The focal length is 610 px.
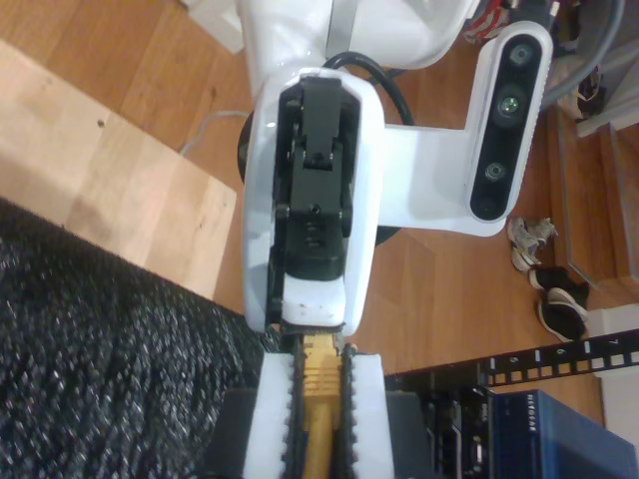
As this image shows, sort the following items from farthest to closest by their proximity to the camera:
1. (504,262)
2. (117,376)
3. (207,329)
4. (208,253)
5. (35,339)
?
(504,262) > (208,253) > (207,329) > (117,376) > (35,339)

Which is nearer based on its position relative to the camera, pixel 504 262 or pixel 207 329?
pixel 207 329

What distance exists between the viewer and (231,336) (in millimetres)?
583

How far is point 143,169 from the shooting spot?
0.68m

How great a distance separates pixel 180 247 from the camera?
68.4cm

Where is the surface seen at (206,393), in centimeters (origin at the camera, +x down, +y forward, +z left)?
(13.9, 54.4, 10.8)

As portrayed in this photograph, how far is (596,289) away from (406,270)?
1394mm

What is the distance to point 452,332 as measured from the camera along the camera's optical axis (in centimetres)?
244.6

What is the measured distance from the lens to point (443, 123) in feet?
9.19

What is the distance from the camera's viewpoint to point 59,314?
46.7 cm

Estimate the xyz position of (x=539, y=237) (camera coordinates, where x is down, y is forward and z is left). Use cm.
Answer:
(-0.3, 312.1, -108.6)

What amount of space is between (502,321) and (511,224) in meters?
0.55

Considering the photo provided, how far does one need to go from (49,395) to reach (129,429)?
29.0 centimetres

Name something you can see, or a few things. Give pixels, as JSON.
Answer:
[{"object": "yellow boot", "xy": [319, 364]}]

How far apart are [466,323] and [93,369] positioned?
221.6 centimetres

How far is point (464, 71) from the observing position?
310.4 centimetres

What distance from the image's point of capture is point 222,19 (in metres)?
1.84

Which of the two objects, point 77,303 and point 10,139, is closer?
point 77,303
